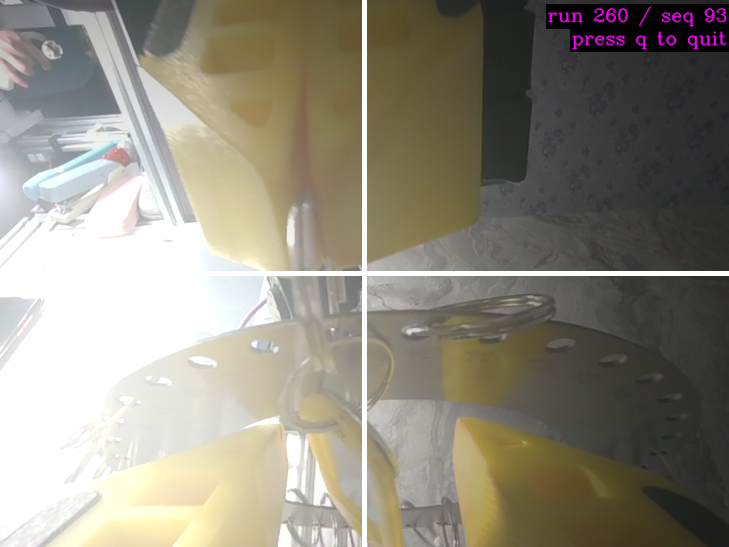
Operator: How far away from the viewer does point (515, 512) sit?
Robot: approx. 5.9 centimetres
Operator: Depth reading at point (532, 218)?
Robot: approx. 70.0 centimetres
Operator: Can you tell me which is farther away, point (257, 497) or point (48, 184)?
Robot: point (48, 184)
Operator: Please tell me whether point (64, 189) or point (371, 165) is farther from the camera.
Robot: point (64, 189)
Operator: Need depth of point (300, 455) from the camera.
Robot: approx. 42.3 centimetres
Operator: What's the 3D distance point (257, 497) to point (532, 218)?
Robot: approx. 69.9 centimetres
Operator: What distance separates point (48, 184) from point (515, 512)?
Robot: approx. 91.1 centimetres
